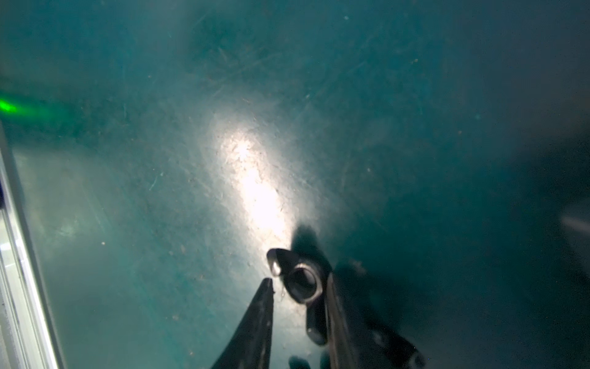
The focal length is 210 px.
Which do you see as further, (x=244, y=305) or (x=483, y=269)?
(x=244, y=305)

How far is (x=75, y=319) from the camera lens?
16.0 cm

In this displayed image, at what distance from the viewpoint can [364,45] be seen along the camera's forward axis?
0.087 metres

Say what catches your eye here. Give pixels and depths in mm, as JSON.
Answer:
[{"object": "mat", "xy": [160, 160], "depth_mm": 125}, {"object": "dark nut", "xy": [303, 286], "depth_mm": 92}]

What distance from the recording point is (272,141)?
0.335 feet

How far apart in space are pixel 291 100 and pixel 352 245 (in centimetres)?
6.8

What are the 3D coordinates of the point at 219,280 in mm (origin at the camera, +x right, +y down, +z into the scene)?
(-41, 53, 116)

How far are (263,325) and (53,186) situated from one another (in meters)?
0.203

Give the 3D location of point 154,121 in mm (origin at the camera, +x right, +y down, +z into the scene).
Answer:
(-84, -32, 125)

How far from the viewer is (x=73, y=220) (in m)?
0.155

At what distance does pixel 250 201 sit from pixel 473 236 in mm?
96

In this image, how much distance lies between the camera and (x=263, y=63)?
10.2 cm

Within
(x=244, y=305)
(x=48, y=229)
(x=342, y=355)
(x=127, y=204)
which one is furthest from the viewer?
(x=48, y=229)

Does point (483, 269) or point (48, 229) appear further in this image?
point (48, 229)

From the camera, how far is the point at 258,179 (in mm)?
105

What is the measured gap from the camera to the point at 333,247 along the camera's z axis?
0.312 ft

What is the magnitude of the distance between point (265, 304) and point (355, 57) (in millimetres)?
100

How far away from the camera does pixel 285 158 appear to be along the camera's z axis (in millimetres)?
100
